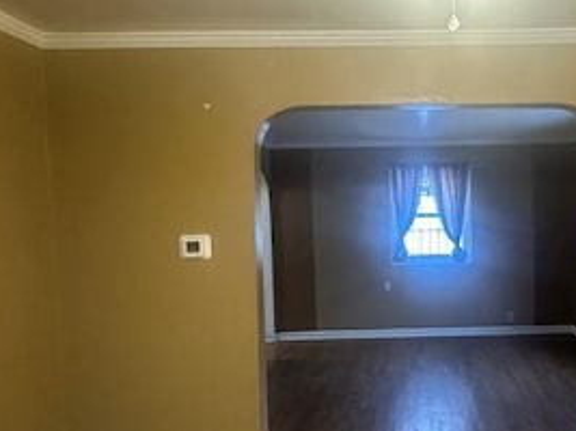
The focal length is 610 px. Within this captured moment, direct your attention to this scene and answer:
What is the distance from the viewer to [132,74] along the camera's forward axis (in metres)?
3.13

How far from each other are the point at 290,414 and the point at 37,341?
2225 mm

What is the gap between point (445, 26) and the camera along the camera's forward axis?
2.75 metres

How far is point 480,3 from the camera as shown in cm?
240

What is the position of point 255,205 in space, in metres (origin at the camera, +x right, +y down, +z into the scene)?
(-0.12, -0.04, 3.03)

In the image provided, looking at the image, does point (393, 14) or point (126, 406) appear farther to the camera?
point (126, 406)

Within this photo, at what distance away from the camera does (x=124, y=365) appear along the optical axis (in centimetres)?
315

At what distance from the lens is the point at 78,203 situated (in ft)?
10.5

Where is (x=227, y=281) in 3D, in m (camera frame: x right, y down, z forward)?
(-0.25, 0.32, 3.03)

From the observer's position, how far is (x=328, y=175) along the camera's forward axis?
770 cm

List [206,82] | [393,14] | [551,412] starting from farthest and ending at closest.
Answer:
[551,412], [206,82], [393,14]

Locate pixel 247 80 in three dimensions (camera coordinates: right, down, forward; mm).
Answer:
(-158, -629, 3022)

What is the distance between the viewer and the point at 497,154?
23.9ft

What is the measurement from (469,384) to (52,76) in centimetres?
393

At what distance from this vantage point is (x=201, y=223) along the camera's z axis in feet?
10.0

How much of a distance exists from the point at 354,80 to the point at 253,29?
0.51 metres

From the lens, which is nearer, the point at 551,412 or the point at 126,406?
the point at 126,406

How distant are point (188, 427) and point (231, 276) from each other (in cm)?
76

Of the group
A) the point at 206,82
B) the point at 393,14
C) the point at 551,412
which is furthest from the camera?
the point at 551,412

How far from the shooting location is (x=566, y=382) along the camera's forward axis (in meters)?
4.95

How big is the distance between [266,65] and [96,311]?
1.42 metres

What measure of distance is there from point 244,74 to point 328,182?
4737 mm
